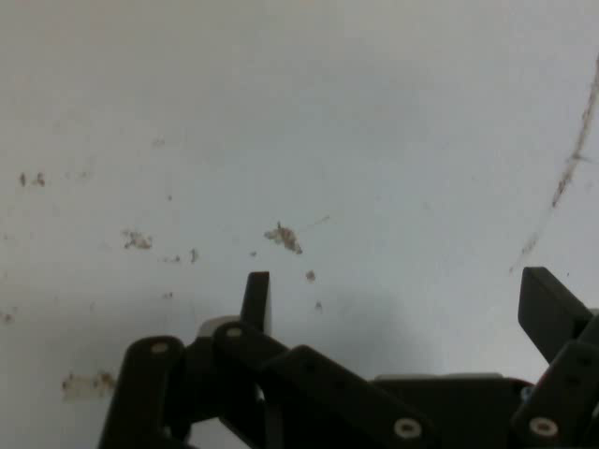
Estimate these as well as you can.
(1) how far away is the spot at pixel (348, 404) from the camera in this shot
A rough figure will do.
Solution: I'd estimate 0.10 m.
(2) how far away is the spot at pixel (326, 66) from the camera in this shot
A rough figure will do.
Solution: I'd estimate 0.28 m.
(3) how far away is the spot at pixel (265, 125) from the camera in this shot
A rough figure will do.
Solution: I'd estimate 0.27 m.
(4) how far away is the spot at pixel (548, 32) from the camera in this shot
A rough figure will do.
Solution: I'd estimate 0.29 m.
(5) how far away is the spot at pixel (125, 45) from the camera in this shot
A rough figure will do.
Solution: I'd estimate 0.28 m.
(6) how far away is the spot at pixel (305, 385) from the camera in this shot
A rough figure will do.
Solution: I'd estimate 0.11 m.
